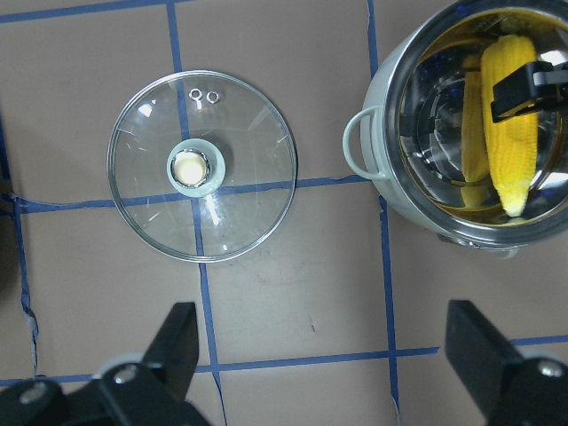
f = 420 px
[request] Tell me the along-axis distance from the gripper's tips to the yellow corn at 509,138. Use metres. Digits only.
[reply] 0.270
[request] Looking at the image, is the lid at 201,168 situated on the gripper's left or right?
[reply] left
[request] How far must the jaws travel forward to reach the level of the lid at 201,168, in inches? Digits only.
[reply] 12.0
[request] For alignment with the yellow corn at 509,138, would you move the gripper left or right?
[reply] right
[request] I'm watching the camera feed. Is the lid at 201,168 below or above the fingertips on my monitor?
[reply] above
